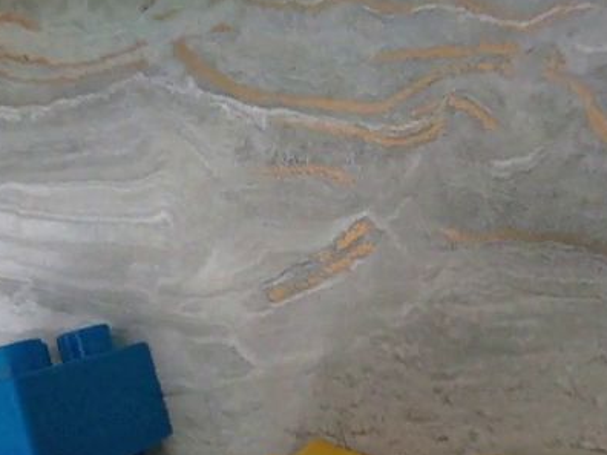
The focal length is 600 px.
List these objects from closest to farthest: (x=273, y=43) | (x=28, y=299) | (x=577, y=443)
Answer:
(x=577, y=443), (x=273, y=43), (x=28, y=299)

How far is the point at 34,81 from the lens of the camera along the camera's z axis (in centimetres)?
13.0

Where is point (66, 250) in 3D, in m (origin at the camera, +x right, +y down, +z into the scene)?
(-0.048, 0.005, 0.127)

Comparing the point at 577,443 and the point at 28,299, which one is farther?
the point at 28,299

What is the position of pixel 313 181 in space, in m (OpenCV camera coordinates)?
(0.002, -0.008, 0.105)

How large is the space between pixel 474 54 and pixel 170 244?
2.54 inches

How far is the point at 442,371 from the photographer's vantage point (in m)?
0.096

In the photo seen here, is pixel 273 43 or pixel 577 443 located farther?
pixel 273 43

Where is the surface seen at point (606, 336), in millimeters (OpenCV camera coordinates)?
(46, 17, 86)

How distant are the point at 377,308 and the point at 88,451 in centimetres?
5.3

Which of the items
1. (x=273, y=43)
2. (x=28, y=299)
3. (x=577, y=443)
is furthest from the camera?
(x=28, y=299)

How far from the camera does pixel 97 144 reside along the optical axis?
0.406ft

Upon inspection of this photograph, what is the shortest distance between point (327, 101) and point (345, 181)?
14mm

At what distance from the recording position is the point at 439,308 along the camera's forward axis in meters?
0.097

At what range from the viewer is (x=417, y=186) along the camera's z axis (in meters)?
0.098

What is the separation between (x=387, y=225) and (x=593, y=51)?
0.041 metres

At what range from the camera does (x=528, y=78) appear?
0.091 m

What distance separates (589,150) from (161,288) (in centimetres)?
8.0

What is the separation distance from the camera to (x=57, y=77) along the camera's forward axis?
0.127m

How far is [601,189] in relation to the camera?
8.7cm

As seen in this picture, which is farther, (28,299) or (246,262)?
(28,299)

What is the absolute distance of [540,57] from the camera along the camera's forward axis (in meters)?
0.090
